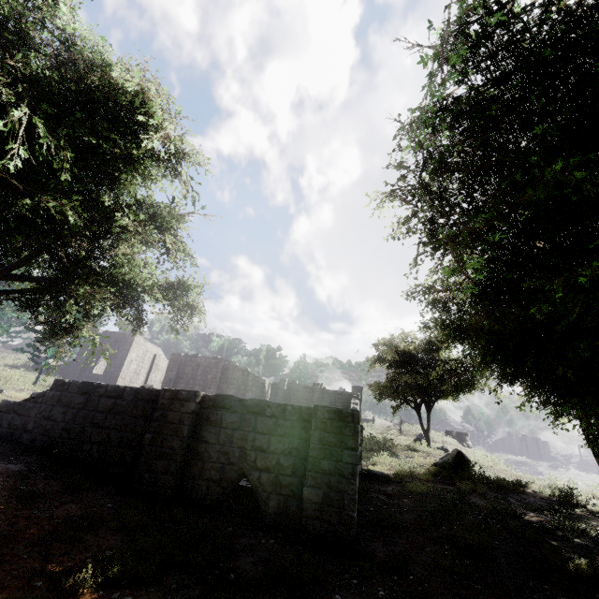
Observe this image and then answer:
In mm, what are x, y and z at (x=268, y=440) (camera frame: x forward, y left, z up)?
(8727, 914, -4104)

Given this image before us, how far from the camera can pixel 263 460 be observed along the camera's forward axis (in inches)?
335

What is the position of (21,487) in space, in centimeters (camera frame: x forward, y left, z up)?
(726, 673, -455)

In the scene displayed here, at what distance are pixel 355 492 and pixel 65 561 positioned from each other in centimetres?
587

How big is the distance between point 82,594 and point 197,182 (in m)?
8.22

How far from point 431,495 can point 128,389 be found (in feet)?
36.0

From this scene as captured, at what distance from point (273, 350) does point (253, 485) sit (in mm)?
68408

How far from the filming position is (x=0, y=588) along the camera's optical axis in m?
4.21

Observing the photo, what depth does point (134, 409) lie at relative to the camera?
993 centimetres

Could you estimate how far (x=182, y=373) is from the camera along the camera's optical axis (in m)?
31.9

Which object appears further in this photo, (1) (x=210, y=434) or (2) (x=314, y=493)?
(1) (x=210, y=434)

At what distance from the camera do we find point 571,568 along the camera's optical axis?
5.89 m

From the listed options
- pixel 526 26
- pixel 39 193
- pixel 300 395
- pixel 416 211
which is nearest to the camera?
pixel 526 26

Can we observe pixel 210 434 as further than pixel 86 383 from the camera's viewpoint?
No

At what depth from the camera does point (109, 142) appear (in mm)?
6504

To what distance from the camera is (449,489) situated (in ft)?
37.1

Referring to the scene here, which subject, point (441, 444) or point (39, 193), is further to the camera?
point (441, 444)

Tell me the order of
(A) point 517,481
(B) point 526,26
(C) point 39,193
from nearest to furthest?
(B) point 526,26, (C) point 39,193, (A) point 517,481

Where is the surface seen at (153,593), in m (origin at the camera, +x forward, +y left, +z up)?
(4.71, 2.29, -4.63)

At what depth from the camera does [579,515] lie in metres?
10.2

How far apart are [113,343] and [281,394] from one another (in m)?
20.3

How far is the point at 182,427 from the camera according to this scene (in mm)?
9008

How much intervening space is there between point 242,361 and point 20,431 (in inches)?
2048
